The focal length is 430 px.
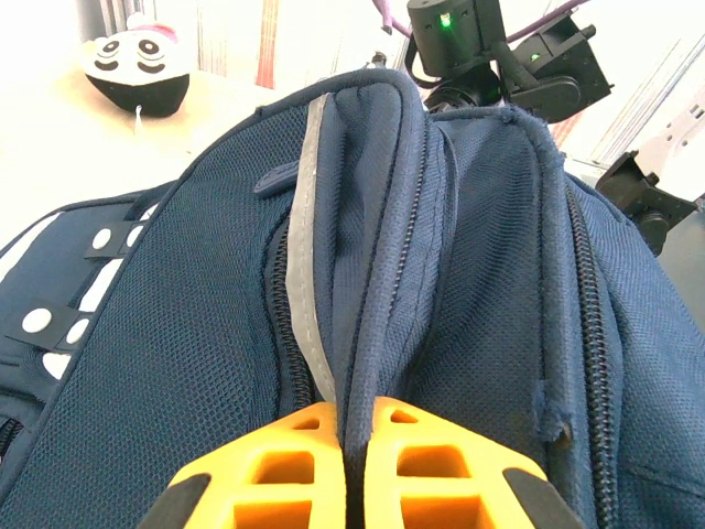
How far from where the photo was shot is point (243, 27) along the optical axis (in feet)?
2.295

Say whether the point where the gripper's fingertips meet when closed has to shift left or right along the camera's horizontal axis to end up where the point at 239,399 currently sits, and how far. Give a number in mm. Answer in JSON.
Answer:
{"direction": "left", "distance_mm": 32}

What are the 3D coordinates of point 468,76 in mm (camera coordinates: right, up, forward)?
(104, 159, 368)

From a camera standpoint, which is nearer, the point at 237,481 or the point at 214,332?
the point at 237,481

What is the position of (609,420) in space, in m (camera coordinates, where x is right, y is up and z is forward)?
(0.058, -0.035, 0.095)

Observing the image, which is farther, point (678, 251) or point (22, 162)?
point (678, 251)

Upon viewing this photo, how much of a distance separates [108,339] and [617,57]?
2.538ft

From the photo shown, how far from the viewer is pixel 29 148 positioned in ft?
1.582

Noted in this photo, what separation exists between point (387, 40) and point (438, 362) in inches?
26.71

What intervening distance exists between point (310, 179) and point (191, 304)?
60mm

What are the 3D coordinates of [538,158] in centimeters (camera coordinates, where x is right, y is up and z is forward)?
(5.2, 2.8, 11.6)

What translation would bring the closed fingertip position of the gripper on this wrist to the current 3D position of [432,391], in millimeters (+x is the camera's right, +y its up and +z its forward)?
(21, 1, 18)

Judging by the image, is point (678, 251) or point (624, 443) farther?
point (678, 251)

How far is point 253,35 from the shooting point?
2.319 feet

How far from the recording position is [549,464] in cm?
9.2

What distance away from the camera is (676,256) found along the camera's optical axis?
2.069ft

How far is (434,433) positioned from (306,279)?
55mm

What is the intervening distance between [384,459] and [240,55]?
31.24 inches

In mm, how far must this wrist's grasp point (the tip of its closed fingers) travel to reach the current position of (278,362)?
37

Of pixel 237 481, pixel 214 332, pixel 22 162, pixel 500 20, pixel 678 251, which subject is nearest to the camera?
pixel 237 481

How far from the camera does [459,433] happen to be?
2.89 inches

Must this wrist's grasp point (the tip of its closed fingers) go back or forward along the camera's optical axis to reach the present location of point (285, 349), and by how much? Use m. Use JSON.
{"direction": "forward", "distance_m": 0.028}

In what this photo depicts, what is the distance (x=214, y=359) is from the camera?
133 mm

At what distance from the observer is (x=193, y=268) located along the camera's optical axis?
150mm

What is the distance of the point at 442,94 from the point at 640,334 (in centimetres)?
31.1

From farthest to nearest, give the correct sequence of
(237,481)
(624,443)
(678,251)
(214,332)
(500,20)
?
1. (678,251)
2. (500,20)
3. (214,332)
4. (624,443)
5. (237,481)

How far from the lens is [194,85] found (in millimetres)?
651
